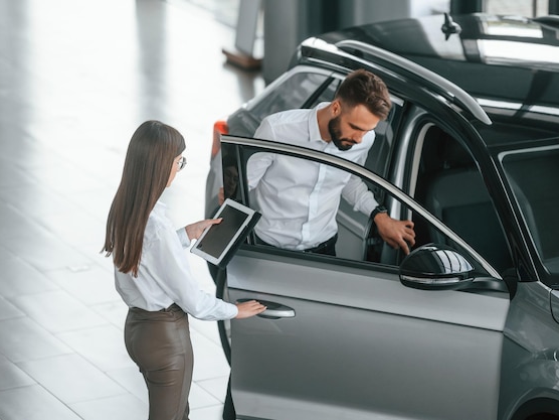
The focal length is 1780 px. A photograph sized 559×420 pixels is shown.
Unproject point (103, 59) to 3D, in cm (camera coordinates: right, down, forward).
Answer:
(-177, -150, 1789)

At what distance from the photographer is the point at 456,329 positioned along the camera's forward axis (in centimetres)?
614

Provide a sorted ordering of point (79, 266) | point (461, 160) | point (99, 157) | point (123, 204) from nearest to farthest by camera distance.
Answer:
point (123, 204) < point (461, 160) < point (79, 266) < point (99, 157)

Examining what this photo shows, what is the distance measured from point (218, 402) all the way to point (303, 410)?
64.4 inches

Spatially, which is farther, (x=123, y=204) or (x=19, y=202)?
(x=19, y=202)

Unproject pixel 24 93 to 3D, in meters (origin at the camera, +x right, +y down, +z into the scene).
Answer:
(-2.27, -1.04, 15.92)

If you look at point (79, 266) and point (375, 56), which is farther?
point (79, 266)

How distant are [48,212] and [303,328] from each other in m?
5.55

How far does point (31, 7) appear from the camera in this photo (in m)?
21.1

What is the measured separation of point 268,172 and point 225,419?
1.19m

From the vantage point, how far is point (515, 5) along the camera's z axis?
1589 cm

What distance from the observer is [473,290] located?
6184 mm

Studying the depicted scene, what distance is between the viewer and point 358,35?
8024 millimetres

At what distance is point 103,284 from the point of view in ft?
33.2

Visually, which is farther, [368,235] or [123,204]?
[368,235]

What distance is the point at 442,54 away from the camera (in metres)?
7.36

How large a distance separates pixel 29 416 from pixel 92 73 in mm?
9479

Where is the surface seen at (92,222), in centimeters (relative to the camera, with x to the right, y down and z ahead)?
(-121, 8, 1154)

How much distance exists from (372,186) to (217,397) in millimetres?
1534

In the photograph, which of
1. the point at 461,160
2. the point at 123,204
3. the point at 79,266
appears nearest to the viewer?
the point at 123,204

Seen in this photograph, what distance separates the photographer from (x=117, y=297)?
9898 millimetres

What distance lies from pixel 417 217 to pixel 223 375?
198cm

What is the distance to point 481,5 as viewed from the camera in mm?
14888
